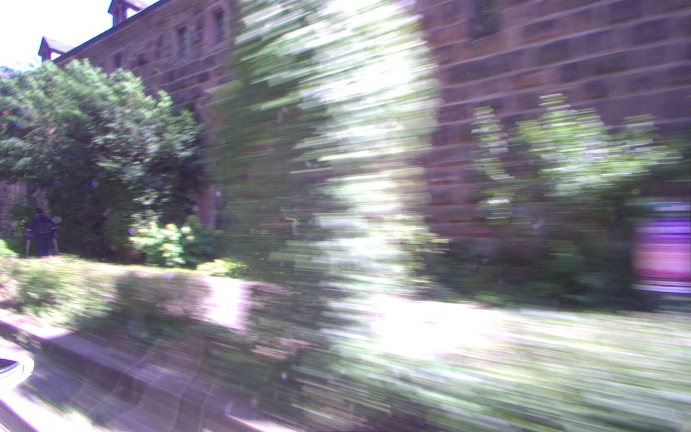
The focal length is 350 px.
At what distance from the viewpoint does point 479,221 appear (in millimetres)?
7447

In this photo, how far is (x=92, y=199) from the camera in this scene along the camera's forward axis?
11.7 metres

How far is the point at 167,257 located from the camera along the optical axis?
992 centimetres

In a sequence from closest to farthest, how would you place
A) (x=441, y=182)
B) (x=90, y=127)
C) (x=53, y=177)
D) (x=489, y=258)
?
(x=489, y=258) → (x=441, y=182) → (x=90, y=127) → (x=53, y=177)

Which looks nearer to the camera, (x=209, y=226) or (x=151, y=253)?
(x=151, y=253)

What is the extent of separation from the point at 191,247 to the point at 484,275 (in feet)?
25.8

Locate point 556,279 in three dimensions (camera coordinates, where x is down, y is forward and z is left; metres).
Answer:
(0.89, 5.78, -3.45)

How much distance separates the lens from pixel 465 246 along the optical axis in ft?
25.0

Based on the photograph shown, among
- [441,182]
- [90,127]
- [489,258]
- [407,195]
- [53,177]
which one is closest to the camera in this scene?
[407,195]

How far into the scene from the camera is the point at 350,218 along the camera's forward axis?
6.18ft

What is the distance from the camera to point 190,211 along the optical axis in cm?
1244

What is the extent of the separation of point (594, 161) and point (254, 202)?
517 centimetres

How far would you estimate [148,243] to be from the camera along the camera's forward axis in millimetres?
10075

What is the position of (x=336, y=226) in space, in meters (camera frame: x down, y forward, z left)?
(0.02, 1.71, 0.05)

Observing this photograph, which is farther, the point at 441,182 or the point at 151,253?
the point at 151,253

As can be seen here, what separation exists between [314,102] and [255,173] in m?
0.75

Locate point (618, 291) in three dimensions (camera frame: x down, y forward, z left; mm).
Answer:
(1006, 5365, -4141)

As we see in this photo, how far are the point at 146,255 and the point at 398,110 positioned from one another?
11.5m

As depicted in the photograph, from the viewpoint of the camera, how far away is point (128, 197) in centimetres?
1048

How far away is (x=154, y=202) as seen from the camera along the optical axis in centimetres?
1111

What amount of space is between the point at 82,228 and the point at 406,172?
13442 millimetres

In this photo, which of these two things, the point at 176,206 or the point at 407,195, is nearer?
the point at 407,195

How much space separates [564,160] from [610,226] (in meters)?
1.15
